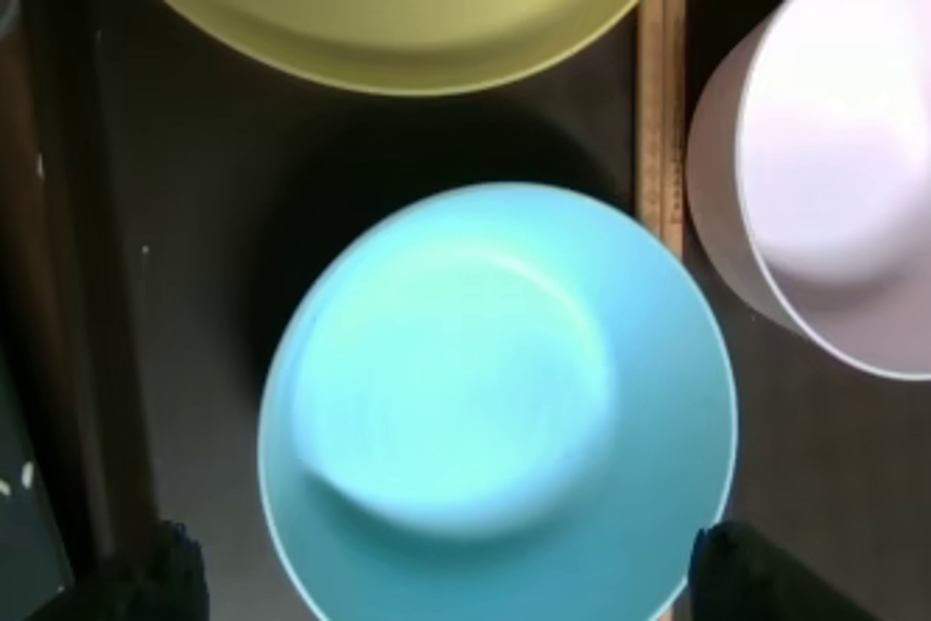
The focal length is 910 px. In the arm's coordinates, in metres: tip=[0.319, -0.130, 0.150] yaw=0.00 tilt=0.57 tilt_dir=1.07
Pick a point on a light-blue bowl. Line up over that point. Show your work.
Light-blue bowl: pixel (496, 460)
Going straight down, the gripper lands at: (282, 408)
Error right in the image ≈ 0.064 m
Error up in the image ≈ -0.020 m
Image right, in the arm's axes = (cos(yaw), sin(yaw)) = (cos(0.00), sin(0.00)) = (1.000, 0.000)
Image up, in the arm's axes = (-sin(yaw), cos(yaw)) = (0.000, 1.000)
Move = error right × image right + error up × image up = 0.064 × (1.000, 0.000) + (-0.020) × (0.000, 1.000) = (0.064, -0.020) m
Target = tip + move = (0.319, -0.130) + (0.064, -0.020) = (0.383, -0.150) m
Length of the move = √(0.064² + (-0.020)²) = 0.067 m
Already lined up (within 0.02 m)? 0.067 ≥ 0.02, so no
